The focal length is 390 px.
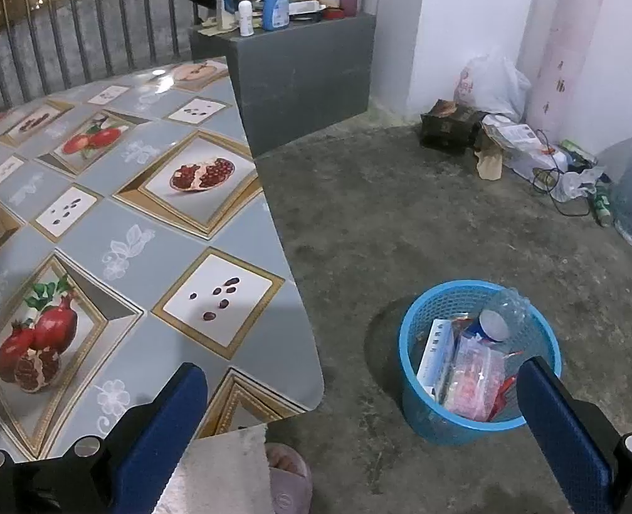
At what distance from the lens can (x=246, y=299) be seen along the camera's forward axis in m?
0.246

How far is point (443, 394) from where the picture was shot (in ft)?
1.684

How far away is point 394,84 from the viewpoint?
53.17 inches

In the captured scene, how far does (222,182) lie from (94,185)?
0.144 m

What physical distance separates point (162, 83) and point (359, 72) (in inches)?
37.69

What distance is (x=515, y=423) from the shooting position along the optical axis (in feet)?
1.375

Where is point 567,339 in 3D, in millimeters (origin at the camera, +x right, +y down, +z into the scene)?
(570, 191, 734)

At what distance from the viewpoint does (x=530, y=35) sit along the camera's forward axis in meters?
1.231

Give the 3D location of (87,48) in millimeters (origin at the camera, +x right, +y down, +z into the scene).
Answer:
(-1458, -1268, 1827)

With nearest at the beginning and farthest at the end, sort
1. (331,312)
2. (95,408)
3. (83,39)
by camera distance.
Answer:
(95,408) < (331,312) < (83,39)

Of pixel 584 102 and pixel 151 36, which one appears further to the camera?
pixel 151 36

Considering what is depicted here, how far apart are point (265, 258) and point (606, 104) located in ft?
4.759

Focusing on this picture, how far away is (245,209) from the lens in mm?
312

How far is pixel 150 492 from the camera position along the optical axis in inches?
2.77

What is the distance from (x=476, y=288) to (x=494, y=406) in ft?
0.650

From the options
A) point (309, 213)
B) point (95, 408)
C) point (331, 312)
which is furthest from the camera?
point (309, 213)

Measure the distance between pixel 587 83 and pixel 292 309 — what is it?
58.57 inches

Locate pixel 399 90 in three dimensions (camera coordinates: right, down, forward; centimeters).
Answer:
(30.3, -63.1, 133.5)

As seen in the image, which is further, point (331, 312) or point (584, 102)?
point (584, 102)

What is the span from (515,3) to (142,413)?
5.583 feet

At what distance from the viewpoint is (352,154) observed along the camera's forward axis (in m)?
1.231

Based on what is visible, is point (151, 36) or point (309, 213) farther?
point (151, 36)

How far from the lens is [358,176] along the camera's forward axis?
3.766 ft
